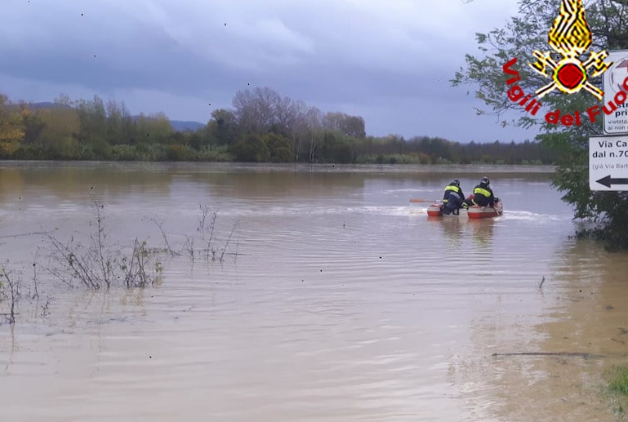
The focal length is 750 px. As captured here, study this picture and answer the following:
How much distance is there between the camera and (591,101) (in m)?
13.7

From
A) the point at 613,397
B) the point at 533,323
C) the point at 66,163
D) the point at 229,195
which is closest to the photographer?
the point at 613,397

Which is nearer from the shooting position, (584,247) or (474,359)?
(474,359)

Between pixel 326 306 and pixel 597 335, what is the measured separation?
3.65 m

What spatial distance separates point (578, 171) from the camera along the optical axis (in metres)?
17.1

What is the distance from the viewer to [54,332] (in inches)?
353

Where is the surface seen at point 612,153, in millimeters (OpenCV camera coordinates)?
(2424, -465, 6113)

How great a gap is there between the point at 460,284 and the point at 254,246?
6.41 m

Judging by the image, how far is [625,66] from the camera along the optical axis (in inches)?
231

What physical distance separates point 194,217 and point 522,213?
12889mm

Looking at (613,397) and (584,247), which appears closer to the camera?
(613,397)

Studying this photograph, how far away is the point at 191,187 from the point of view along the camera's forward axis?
43692mm

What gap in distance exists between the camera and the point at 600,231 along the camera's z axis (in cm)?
1983

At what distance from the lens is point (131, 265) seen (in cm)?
1290

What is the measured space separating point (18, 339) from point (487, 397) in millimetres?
5308

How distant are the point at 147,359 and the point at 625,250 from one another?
514 inches

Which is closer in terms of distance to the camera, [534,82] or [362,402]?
[362,402]

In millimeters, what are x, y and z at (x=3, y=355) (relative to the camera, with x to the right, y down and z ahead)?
(-3304, 1539, 7921)

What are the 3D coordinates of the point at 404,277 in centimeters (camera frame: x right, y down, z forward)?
(161, 119, 1334)

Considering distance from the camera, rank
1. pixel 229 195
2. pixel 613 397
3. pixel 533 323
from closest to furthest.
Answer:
pixel 613 397 < pixel 533 323 < pixel 229 195

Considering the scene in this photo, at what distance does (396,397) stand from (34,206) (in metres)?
24.4

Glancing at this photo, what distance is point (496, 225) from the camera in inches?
961

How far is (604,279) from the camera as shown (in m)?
13.5
